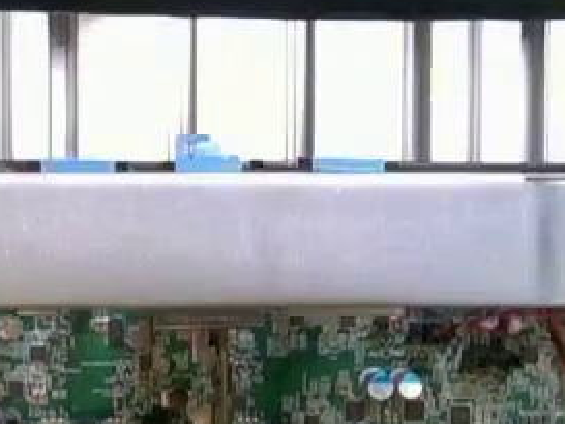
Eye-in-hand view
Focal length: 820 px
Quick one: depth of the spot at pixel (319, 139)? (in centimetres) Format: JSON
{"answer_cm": 27.7}
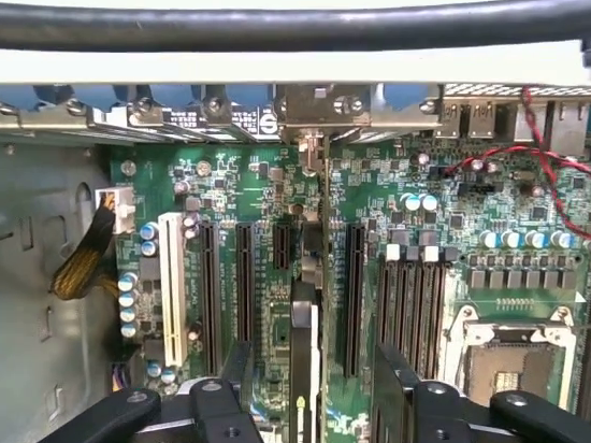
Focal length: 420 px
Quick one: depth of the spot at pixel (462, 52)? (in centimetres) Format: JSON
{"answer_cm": 8.1}
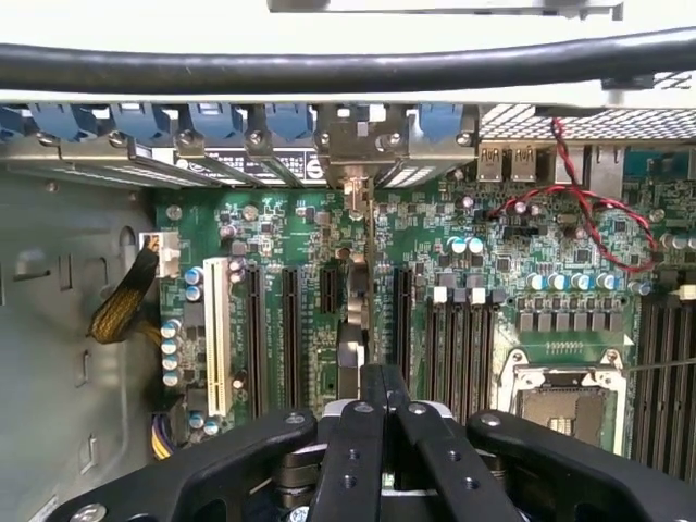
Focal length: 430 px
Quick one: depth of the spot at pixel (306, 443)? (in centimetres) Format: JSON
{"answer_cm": 10.2}
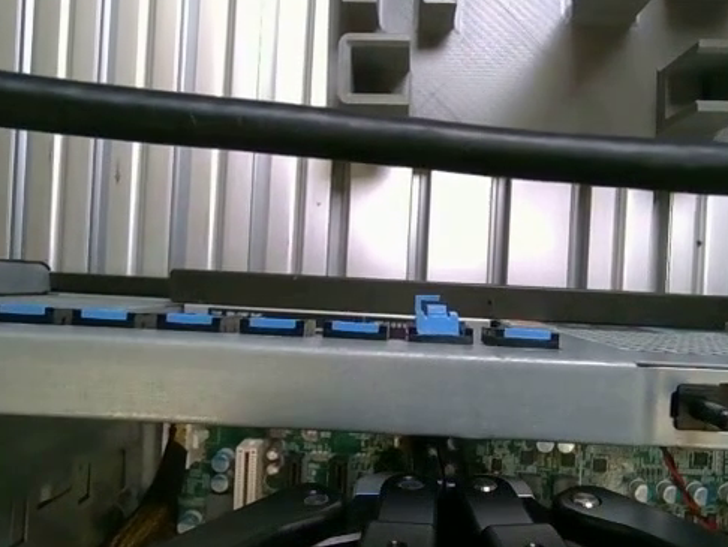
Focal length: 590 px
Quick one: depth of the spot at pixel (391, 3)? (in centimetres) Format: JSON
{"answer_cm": 28.5}
